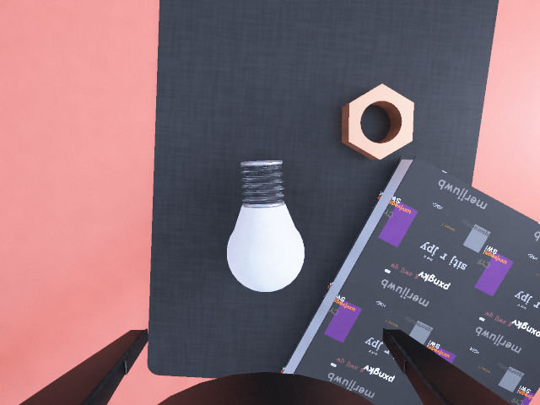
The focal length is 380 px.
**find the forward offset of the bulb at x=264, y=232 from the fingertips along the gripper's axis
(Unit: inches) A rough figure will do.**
2 inches

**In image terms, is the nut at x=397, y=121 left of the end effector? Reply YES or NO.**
NO

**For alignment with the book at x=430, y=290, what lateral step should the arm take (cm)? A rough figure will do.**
10 centimeters to the right

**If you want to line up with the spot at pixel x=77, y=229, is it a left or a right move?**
Left

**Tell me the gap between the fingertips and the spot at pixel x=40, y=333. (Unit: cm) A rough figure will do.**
19 centimeters

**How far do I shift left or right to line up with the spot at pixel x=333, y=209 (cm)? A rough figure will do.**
5 centimeters to the right

